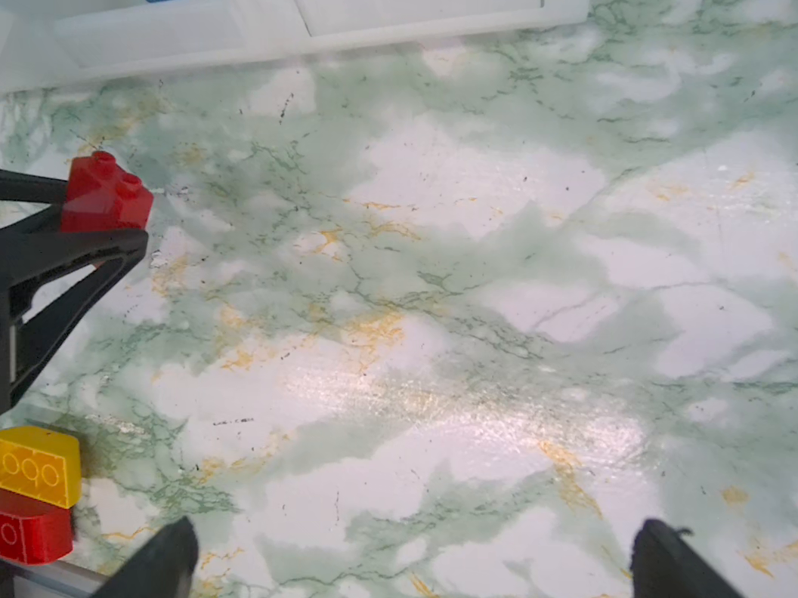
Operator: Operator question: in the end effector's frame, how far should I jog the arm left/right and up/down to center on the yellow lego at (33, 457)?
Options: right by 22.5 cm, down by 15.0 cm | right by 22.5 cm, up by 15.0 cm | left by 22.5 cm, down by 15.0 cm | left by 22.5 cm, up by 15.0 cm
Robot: left by 22.5 cm, down by 15.0 cm
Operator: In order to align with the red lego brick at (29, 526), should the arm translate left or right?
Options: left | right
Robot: left
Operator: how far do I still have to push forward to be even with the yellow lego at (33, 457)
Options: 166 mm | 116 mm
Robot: 166 mm
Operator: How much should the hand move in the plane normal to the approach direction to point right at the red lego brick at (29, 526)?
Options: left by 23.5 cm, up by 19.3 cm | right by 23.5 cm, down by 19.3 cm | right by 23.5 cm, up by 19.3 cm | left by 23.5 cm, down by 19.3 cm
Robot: left by 23.5 cm, down by 19.3 cm
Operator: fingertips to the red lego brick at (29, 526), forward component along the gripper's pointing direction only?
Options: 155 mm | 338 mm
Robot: 155 mm
